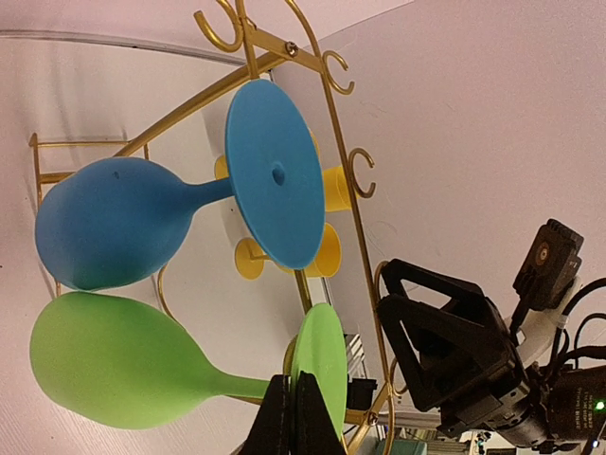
Pixel (116, 104) lies at a distance from the bowl at pixel (114, 365) of about 40.9 cm.
Pixel (72, 301) lies at a distance from pixel (464, 55) of about 71.0 cm.
Pixel (473, 251) lies at a distance from pixel (245, 292) of about 47.9 cm.
Pixel (537, 376) lies at a distance from pixel (517, 265) of about 49.4 cm.
Of pixel (537, 376) and the bowl at pixel (114, 365), the lower depth value goes to the bowl at pixel (114, 365).
